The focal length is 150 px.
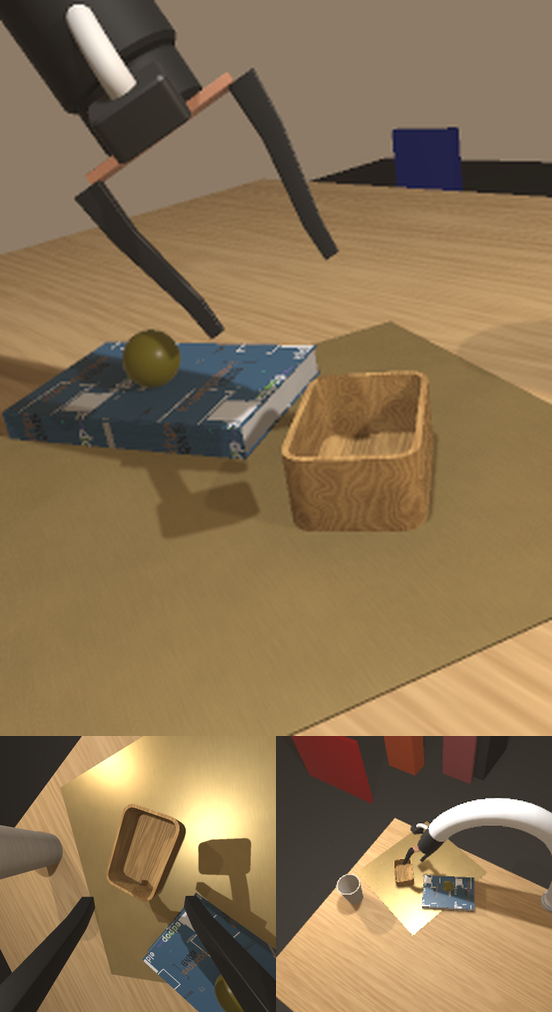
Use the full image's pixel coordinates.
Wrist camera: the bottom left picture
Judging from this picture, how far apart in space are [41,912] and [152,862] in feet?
1.06

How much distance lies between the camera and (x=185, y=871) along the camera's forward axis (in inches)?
8.28

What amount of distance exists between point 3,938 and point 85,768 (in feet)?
1.88

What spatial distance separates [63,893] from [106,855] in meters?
0.14

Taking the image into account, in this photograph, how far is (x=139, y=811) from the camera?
7.90 inches

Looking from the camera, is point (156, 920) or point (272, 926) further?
point (156, 920)

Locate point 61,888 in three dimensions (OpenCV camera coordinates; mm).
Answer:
(-164, 32, 333)

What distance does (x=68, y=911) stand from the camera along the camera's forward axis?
339 mm

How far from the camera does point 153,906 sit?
243 mm

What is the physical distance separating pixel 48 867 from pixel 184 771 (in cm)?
31.5

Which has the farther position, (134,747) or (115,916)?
(115,916)

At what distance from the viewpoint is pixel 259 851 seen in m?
0.17

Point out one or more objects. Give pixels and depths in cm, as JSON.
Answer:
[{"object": "book", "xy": [201, 973], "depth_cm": 20.5}, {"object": "tray", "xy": [144, 851], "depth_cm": 22.9}, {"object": "cup", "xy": [5, 850], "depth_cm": 21.8}]

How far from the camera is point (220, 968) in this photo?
74 millimetres

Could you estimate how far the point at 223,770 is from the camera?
170mm

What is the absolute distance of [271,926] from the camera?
0.586 feet

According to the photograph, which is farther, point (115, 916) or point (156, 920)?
point (115, 916)

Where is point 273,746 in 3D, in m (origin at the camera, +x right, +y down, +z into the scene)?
(0.137, -0.129, 0.149)
